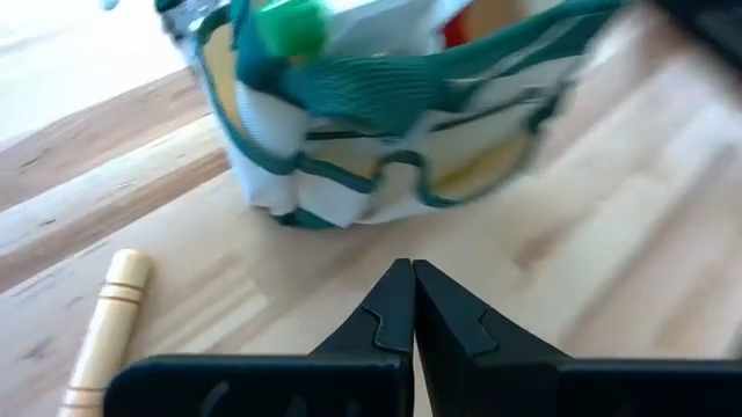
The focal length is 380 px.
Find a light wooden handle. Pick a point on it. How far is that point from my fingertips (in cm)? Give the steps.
Where the fingertips would meet: at (408, 277), depth ≈ 11.0 cm
Light wooden handle: at (122, 291), depth ≈ 19.4 cm
Forward = object depth - fingertip depth = 19.4 - 11.0 = 8.4 cm
Right of the fingertips ≈ -14.1 cm
Down from the fingertips ≈ 2.3 cm
Straight-line distance = √(forward² + right² + down²) = √(8.4² + (-14.1)² + 2.3²) = 16.6 cm
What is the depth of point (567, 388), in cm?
3.5
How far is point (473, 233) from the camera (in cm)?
26.2
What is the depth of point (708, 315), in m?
0.274
